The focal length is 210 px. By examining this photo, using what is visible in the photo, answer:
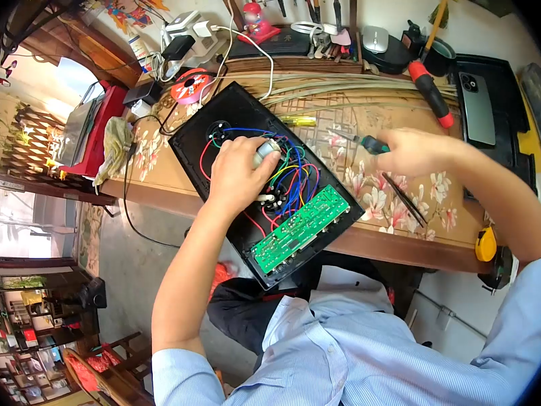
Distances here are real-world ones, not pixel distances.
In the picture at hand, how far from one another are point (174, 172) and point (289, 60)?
351 millimetres

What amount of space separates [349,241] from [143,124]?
581 mm

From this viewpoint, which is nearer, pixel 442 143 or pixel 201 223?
pixel 442 143

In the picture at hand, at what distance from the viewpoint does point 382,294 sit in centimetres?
40.5

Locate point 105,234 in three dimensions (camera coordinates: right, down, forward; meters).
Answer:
(-1.504, 0.282, 1.446)

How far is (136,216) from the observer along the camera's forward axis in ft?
4.394

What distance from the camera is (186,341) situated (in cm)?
22.7

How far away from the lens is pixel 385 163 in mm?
233

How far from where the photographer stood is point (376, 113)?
0.336 meters

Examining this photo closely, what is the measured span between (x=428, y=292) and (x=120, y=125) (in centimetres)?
128.5

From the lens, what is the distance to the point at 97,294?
51.58 inches

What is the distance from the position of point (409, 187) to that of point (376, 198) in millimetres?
70

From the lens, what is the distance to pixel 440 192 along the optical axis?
0.955 ft

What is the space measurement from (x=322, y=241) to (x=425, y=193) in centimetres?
21.5

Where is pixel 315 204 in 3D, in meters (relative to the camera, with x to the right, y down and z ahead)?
(0.065, 0.002, 0.296)

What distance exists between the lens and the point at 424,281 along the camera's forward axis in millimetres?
707

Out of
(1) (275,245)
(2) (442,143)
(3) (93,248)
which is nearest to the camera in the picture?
(2) (442,143)

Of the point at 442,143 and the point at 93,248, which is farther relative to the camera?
the point at 93,248

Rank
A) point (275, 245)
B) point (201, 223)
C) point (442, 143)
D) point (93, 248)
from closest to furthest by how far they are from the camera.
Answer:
1. point (442, 143)
2. point (201, 223)
3. point (275, 245)
4. point (93, 248)

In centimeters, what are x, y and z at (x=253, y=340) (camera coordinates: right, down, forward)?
(-4.6, 39.7, 50.4)

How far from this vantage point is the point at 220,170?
0.943 ft

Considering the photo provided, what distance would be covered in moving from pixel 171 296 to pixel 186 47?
1.608ft

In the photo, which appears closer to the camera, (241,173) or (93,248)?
(241,173)
